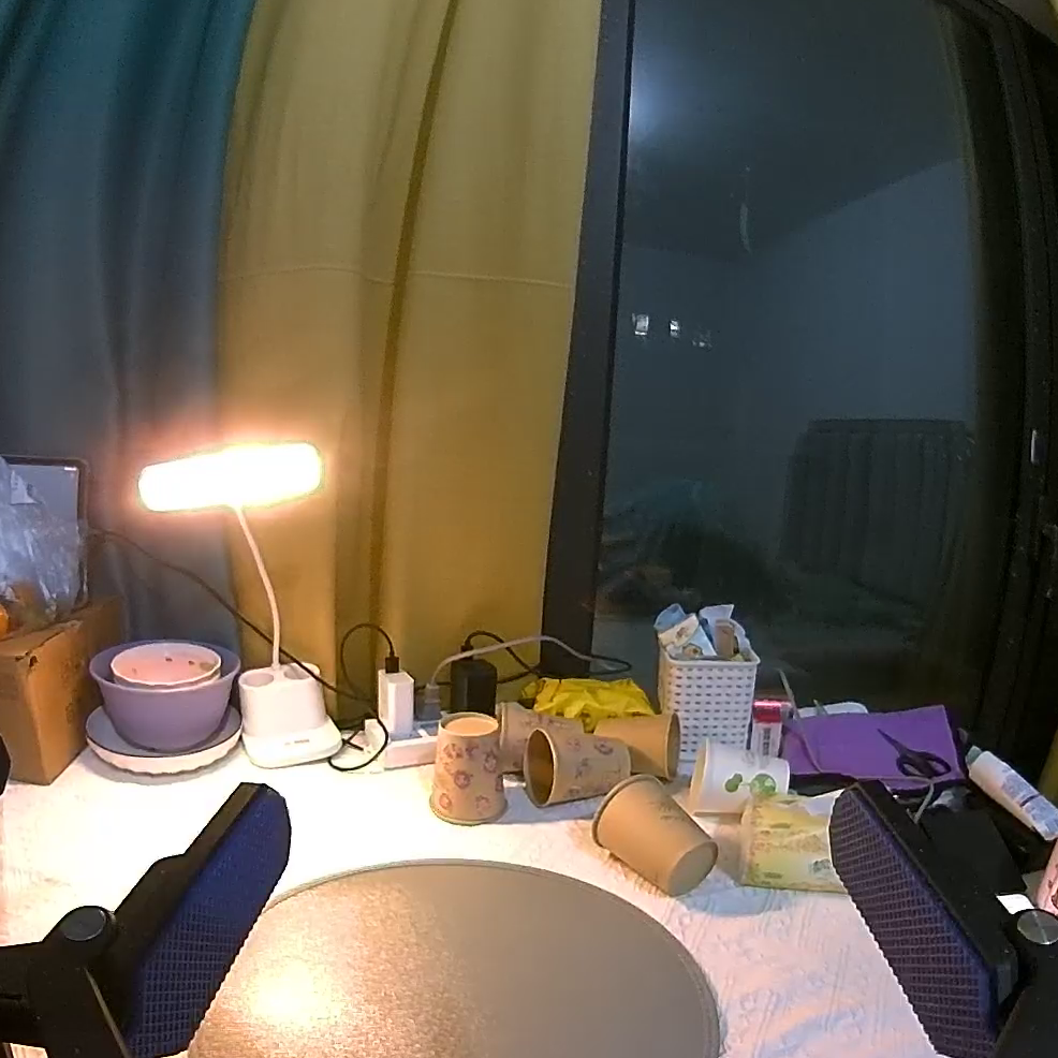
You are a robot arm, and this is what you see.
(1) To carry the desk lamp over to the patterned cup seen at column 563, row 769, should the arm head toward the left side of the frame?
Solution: no
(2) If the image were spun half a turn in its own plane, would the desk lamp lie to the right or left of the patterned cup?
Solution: right
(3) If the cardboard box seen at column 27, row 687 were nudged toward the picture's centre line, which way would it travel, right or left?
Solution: right
